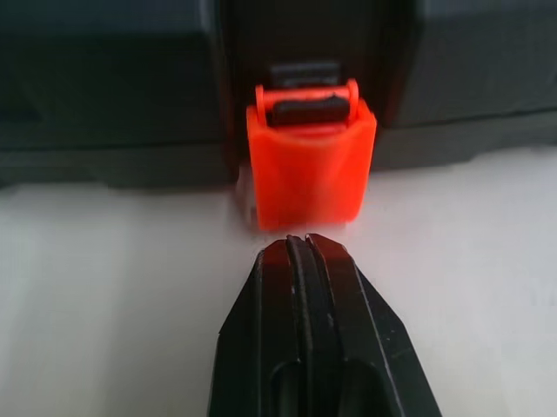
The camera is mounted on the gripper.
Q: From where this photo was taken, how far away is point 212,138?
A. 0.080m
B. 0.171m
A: A
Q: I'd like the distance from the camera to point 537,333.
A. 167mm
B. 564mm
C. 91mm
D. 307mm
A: C
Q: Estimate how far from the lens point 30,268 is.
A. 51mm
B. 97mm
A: B
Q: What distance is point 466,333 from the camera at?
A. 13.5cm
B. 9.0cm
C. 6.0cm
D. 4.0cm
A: B
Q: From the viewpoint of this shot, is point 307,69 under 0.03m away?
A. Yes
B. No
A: B
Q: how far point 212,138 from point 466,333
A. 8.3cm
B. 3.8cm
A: A
